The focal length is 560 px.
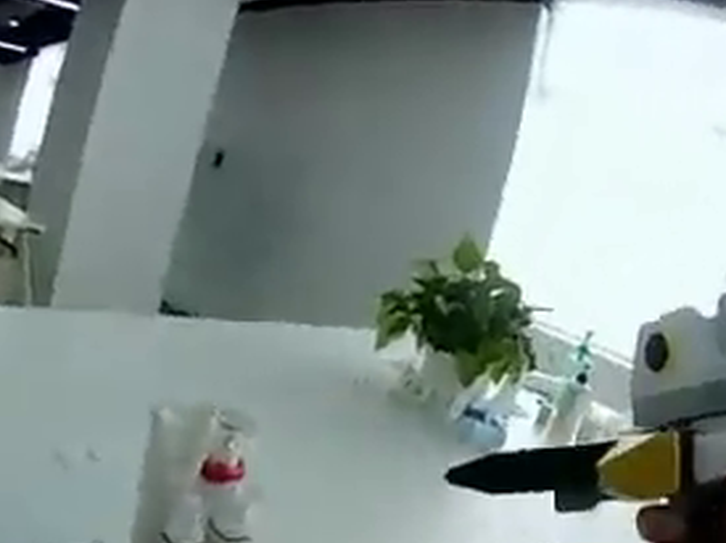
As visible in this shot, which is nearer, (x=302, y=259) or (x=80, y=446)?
(x=80, y=446)

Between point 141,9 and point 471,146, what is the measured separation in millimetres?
1782

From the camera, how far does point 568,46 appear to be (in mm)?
2503

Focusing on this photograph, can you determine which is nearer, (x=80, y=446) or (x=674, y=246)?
(x=80, y=446)

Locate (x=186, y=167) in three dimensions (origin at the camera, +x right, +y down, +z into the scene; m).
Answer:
(-0.944, -0.580, 2.899)

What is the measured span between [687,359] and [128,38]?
9.154 ft

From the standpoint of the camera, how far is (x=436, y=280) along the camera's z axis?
1.300 m

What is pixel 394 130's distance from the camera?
2987mm

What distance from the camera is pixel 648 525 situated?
9.71 inches

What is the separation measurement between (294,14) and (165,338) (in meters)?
3.021

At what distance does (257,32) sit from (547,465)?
3893 millimetres

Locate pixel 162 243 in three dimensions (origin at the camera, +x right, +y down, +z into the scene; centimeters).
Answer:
(-108.9, -16.0, 291.2)

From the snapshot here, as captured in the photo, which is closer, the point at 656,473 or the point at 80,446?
the point at 656,473

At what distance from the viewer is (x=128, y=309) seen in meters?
2.850

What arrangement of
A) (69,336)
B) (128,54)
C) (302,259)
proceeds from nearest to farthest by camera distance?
(69,336) < (128,54) < (302,259)

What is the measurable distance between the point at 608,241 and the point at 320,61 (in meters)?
2.012

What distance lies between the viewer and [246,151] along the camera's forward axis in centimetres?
357.5

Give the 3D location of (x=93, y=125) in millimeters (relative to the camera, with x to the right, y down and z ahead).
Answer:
(-1270, -741, 2421)

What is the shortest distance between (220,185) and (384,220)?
1308 mm

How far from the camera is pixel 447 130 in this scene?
2827 millimetres

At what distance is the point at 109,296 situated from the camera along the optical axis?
2736mm

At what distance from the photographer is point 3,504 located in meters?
0.414

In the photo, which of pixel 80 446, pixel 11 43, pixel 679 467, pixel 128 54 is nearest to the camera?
pixel 679 467
